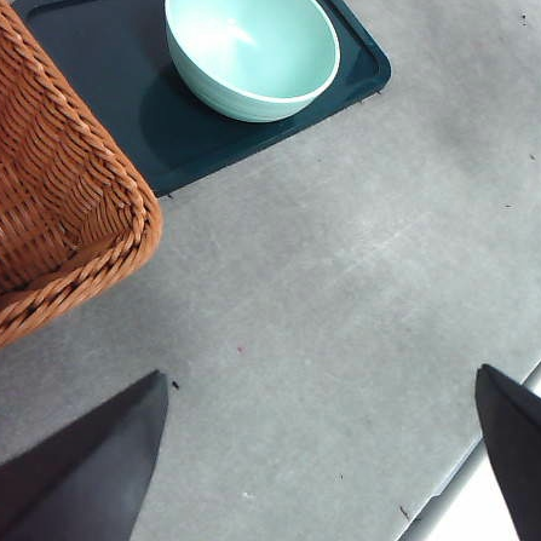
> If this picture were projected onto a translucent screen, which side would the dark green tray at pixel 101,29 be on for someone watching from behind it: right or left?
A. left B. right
B
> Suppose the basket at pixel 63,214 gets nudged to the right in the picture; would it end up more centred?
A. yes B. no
A
